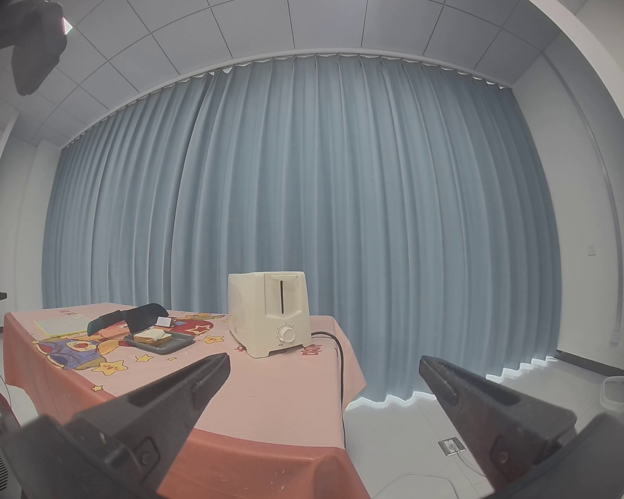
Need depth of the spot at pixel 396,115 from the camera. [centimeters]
130.0cm.
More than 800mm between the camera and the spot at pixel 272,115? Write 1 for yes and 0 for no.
1
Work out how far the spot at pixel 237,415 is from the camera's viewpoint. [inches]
7.1in.
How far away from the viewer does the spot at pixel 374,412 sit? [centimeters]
104.3cm.
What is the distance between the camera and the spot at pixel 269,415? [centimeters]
18.5cm.
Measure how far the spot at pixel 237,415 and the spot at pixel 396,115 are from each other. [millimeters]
1789mm.
